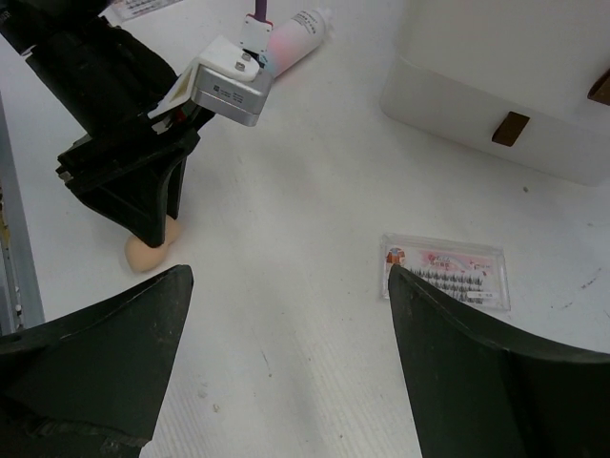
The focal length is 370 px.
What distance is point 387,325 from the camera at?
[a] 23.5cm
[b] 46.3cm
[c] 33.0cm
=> [c]
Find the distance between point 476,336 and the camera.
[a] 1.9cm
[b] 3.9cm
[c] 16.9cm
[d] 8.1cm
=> [d]
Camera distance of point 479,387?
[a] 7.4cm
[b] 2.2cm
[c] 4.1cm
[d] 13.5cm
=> [a]
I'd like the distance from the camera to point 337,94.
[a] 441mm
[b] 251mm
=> [a]
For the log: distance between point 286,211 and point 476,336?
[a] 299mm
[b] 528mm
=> [a]
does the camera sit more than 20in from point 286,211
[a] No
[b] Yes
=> [a]
